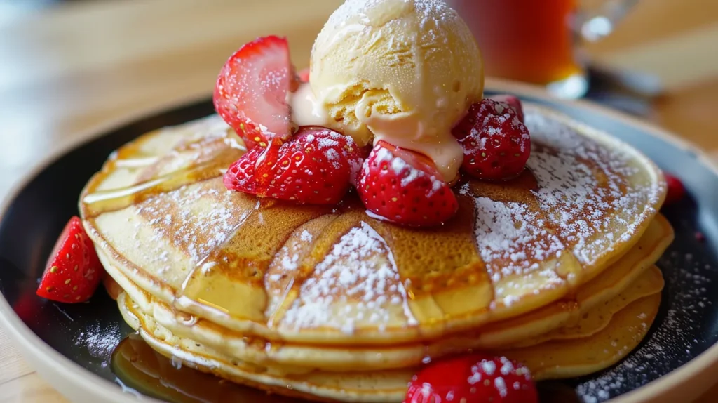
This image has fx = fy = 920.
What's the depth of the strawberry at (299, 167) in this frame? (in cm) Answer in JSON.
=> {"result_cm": 23.3}
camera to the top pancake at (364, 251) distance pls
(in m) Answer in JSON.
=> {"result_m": 0.229}
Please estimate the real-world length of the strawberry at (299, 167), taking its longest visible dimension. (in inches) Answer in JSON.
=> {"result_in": 1.4}
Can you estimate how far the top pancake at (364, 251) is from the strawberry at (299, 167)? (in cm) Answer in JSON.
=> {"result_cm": 2.7}
